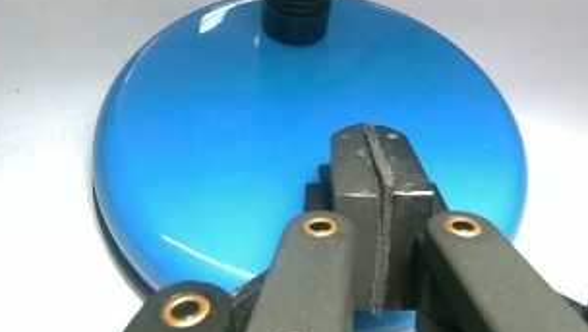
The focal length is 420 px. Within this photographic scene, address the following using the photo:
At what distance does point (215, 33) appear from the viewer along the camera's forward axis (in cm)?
15.0

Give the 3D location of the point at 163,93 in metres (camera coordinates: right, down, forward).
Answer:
(-0.040, -0.023, 0.132)

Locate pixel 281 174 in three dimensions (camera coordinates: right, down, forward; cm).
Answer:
(-0.3, 0.2, 11.7)

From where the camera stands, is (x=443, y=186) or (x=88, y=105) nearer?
(x=443, y=186)

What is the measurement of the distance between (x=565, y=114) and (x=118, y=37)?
0.194 meters

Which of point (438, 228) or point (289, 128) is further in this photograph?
point (289, 128)

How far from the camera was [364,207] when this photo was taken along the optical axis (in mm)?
77

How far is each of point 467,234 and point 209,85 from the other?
0.095 m

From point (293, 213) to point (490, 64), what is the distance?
0.132 metres

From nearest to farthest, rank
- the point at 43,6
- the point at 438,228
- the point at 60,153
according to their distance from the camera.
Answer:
the point at 438,228 < the point at 60,153 < the point at 43,6

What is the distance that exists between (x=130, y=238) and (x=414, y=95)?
9.6 centimetres

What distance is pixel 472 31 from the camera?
200mm

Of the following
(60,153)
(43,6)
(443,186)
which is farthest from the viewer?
(43,6)

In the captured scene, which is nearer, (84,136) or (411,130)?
(411,130)

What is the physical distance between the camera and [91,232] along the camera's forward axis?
0.131 metres

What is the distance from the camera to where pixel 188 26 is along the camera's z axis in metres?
0.152

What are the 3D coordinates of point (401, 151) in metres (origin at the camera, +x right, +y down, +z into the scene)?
(0.023, -0.003, 0.090)

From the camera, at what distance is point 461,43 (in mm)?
193

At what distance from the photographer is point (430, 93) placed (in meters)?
0.139

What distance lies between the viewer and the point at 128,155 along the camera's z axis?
0.120m

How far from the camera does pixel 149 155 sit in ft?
0.392

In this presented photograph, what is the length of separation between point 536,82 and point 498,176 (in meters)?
0.088
